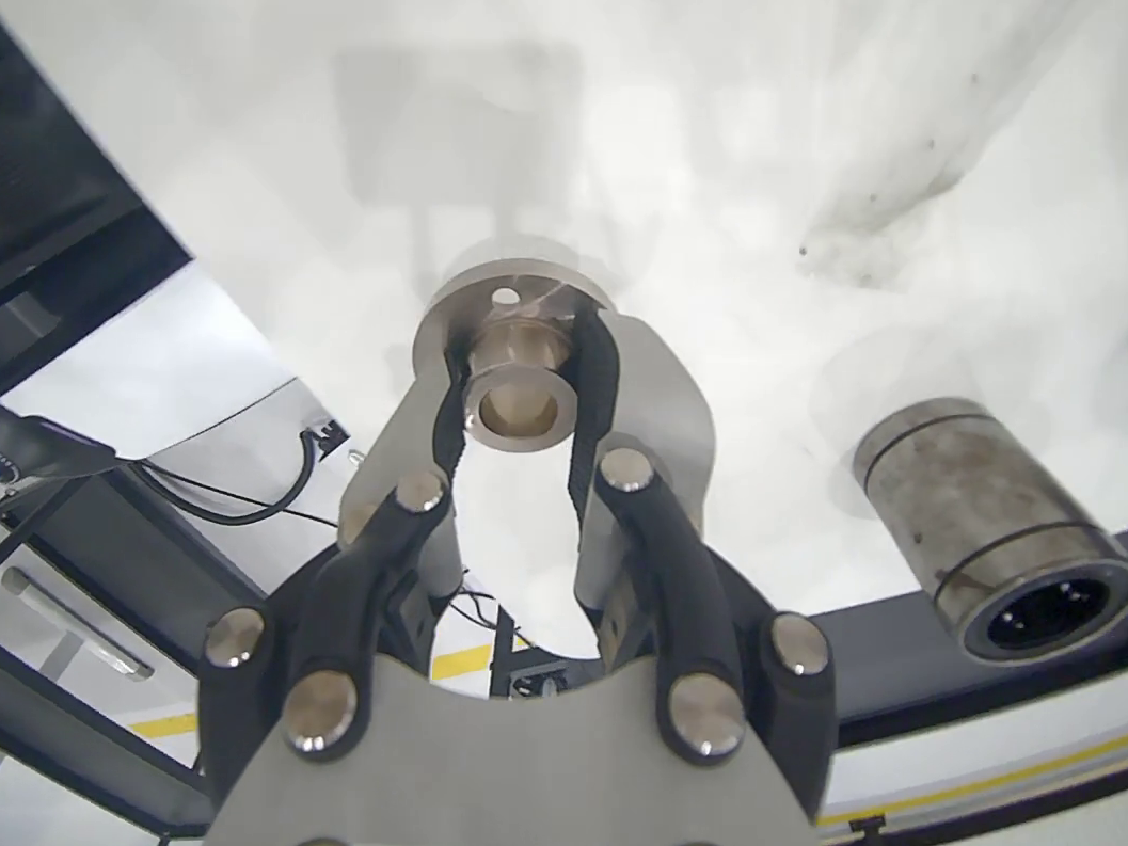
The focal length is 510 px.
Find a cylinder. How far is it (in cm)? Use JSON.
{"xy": [999, 520], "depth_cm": 13.4}
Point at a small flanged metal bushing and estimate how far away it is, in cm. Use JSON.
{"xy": [517, 373], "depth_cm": 12.2}
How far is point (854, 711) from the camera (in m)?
0.661
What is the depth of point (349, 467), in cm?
90.5
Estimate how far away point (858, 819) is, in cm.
165.7
